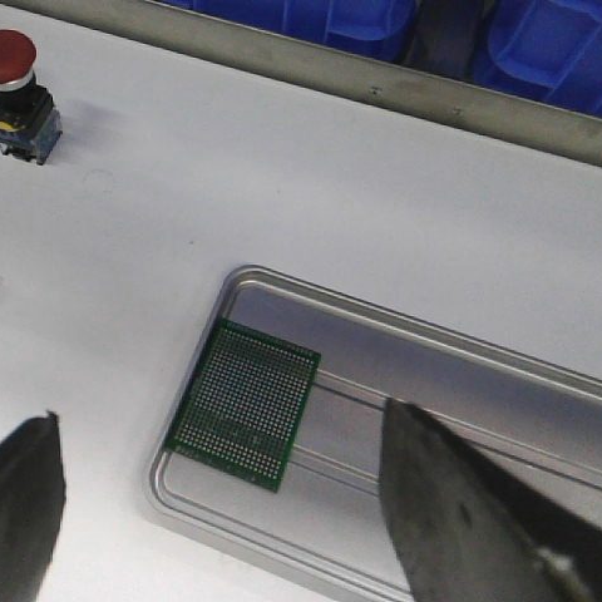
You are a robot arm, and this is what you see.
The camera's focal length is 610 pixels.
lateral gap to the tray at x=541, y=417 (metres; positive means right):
0.167
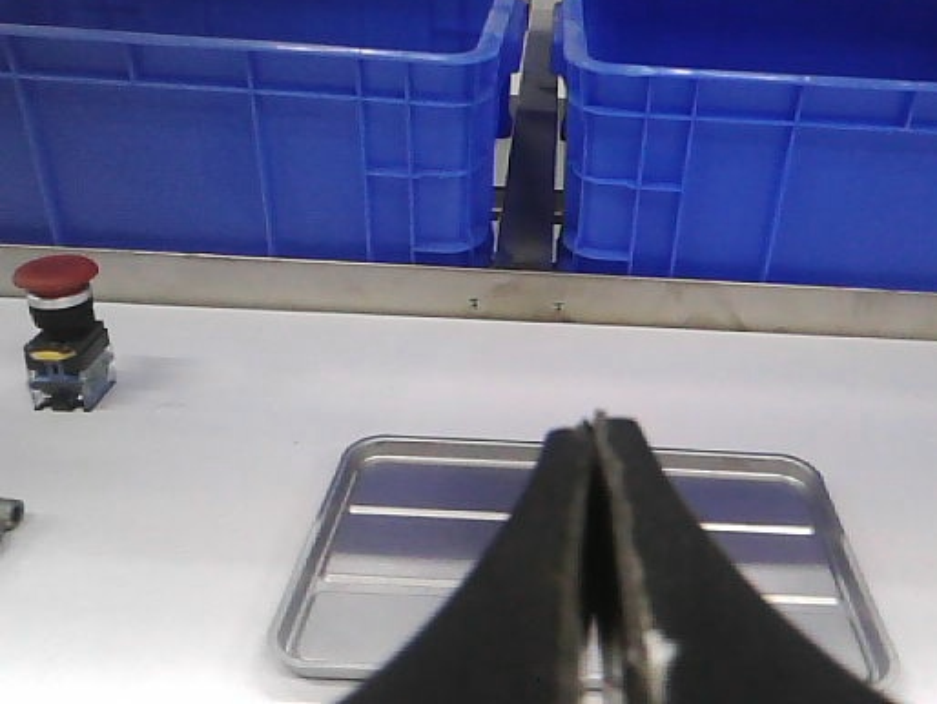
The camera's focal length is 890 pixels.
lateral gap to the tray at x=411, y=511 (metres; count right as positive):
-0.079
